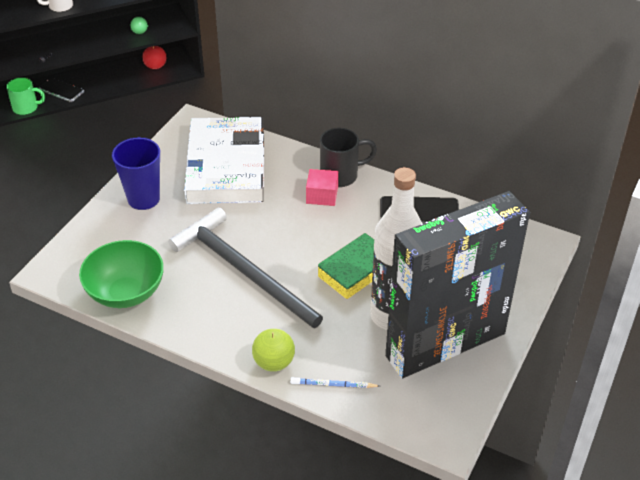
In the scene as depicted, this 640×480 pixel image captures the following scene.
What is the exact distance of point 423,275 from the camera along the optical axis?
4.633 ft

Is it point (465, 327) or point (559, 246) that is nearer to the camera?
point (465, 327)

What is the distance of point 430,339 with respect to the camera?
1530mm

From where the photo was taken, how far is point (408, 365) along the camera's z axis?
5.080 ft

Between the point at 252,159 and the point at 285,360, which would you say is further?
the point at 252,159

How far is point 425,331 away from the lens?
4.950 feet

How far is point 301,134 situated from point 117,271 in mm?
611

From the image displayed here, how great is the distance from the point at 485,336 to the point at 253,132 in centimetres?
61.9

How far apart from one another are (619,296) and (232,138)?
1007 millimetres

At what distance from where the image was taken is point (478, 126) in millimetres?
1928

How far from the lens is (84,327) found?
2.849 metres

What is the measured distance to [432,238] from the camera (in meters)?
1.399

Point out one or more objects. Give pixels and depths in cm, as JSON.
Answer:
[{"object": "bowl", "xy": [122, 273], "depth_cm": 171.3}, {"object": "hammer", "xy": [242, 264], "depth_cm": 170.3}]

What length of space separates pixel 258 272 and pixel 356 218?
230 millimetres

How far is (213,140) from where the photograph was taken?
191.4 cm

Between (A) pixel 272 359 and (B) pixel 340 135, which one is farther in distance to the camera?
(B) pixel 340 135

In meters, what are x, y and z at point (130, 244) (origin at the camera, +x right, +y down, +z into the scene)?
(-0.317, 0.008, 1.706)

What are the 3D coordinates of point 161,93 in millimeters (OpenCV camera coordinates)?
(-561, -519, 3608)
